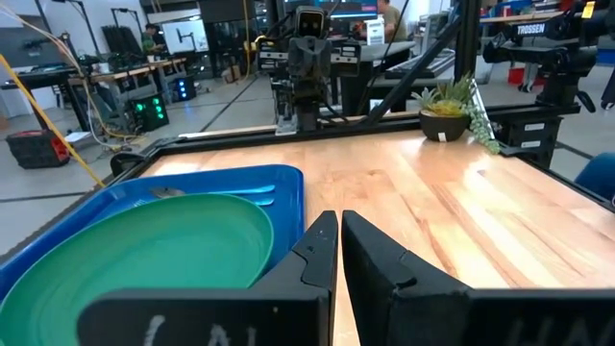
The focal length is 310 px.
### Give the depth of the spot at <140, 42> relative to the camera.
Roughly 200 in.

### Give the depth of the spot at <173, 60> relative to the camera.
Roughly 210 in.

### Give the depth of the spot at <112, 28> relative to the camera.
Roughly 180 in.

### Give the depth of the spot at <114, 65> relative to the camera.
Roughly 167 in.

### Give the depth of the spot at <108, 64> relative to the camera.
Roughly 163 in.

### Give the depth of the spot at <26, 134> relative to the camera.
Roughly 137 in.

